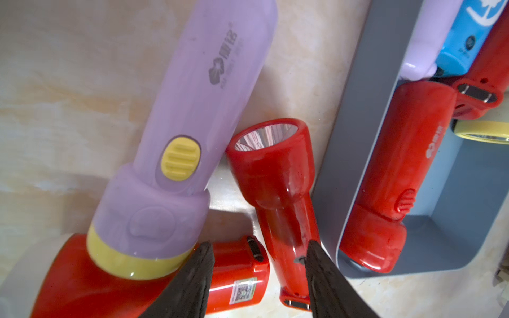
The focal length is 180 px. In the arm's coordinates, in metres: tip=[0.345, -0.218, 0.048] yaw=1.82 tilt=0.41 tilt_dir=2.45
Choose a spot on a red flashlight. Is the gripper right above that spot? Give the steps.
Red flashlight: at (419, 113)
Spot straight below the gripper: (240, 218)
Gap right in the picture ≈ 0.107 m
Gap up in the picture ≈ 0.068 m
Picture right, in the arm's axes = (cos(yaw), sin(yaw)) = (cos(1.82), sin(1.82)) = (-0.247, 0.969)
Picture up, in the arm's axes = (-sin(yaw), cos(yaw)) = (-0.969, -0.247)
Move = gap right × picture right + gap up × picture up = 0.107 × (-0.247, 0.969) + 0.068 × (-0.969, -0.247) = (-0.092, 0.087) m
Goal = tip + move = (0.345, -0.218) + (-0.092, 0.087) = (0.253, -0.131) m
Distance to move = √((-0.092)² + 0.087²) = 0.127 m
Lined up (within 0.02 m)? 0.127 ≥ 0.02, so no
